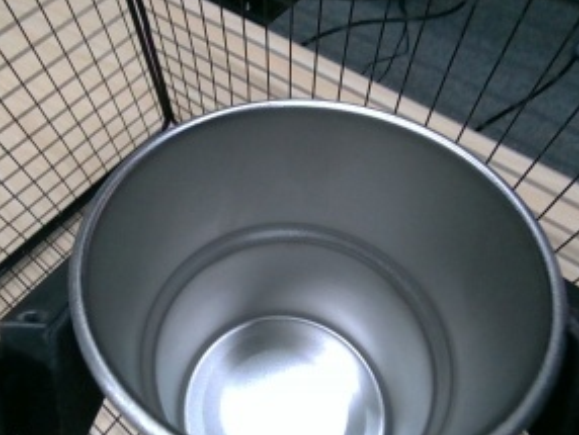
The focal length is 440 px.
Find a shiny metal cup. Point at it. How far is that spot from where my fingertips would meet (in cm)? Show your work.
Where the fingertips would meet: pixel (285, 254), depth ≈ 11.2 cm
Shiny metal cup: pixel (314, 280), depth ≈ 11.0 cm
Forward = object depth − fingertip depth = 11.0 − 11.2 = -0.2 cm
Right of the fingertips ≈ 0.7 cm
Down from the fingertips ≈ 0.6 cm
Total distance = √(forward² + right² + down²) = √((-0.2)² + 0.7² + 0.6²) = 0.9 cm
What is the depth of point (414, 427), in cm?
9.2
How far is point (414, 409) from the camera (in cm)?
9.4
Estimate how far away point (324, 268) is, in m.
0.107
